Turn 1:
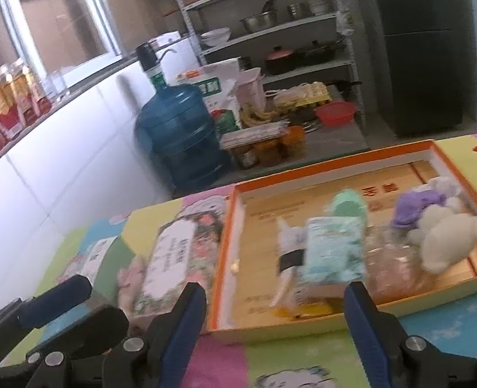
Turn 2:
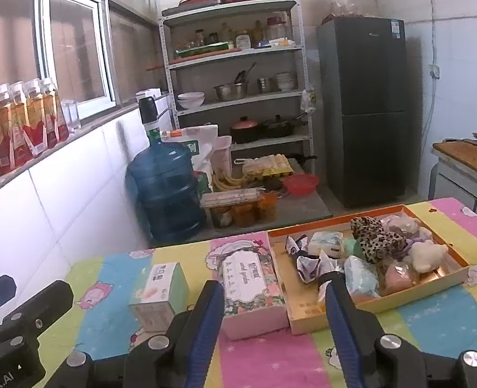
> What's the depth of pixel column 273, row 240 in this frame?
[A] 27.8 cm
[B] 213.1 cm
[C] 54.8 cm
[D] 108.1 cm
C
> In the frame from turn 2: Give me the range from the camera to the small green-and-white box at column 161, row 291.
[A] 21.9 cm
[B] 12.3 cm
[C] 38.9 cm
C
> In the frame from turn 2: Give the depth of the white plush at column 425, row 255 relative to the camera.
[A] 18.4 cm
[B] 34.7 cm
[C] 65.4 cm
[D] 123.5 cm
B
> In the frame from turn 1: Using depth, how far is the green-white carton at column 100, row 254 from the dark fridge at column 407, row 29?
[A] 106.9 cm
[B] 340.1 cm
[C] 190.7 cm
C
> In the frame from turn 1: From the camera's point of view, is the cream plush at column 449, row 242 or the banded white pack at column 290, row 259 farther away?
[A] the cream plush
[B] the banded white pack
B
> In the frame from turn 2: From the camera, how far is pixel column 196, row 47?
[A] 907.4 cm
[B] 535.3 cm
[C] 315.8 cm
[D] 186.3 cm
D
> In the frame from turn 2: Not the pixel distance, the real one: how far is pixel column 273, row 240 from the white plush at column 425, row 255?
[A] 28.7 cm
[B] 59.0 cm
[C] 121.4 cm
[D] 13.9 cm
A
